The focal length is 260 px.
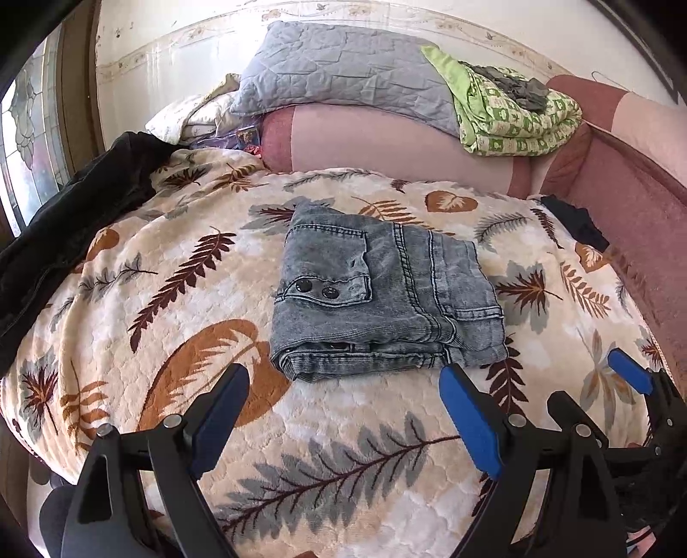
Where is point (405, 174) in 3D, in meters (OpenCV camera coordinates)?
(0.162, -0.311, 0.618)

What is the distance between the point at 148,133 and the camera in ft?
1.675

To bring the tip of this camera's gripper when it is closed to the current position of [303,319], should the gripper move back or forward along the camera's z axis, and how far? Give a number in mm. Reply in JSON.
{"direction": "forward", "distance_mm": 65}

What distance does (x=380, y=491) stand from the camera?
0.485 feet

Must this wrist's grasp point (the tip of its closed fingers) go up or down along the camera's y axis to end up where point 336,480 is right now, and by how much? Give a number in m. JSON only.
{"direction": "down", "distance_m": 0.096}

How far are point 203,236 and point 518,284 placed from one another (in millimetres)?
479

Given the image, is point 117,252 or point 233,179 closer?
point 117,252

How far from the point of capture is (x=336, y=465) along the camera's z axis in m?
0.161

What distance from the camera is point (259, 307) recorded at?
0.266 meters

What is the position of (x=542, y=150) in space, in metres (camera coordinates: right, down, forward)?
(0.562, -0.407, 0.494)

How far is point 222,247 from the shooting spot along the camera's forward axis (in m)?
0.338

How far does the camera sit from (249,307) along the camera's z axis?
0.871ft

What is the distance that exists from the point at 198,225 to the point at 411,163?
520 mm

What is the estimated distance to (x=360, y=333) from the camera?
18.4cm

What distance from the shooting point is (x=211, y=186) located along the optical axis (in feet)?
1.528

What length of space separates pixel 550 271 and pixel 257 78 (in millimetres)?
766

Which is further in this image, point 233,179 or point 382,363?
point 233,179

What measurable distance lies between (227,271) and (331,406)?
8.30 inches

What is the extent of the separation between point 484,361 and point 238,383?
209 mm

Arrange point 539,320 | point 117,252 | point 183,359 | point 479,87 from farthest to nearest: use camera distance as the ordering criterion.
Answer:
1. point 479,87
2. point 117,252
3. point 539,320
4. point 183,359

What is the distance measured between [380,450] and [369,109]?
700mm

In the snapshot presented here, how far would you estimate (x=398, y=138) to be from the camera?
0.569m

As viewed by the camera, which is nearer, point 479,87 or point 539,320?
point 539,320

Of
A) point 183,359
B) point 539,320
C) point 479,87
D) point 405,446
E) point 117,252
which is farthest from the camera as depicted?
point 479,87

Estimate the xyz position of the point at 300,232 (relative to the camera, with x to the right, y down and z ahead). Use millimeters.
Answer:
(-46, -68, 279)

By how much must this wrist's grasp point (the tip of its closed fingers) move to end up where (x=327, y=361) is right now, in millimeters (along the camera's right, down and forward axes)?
(-11, 13, 54)

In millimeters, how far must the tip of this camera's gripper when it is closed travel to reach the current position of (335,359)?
56
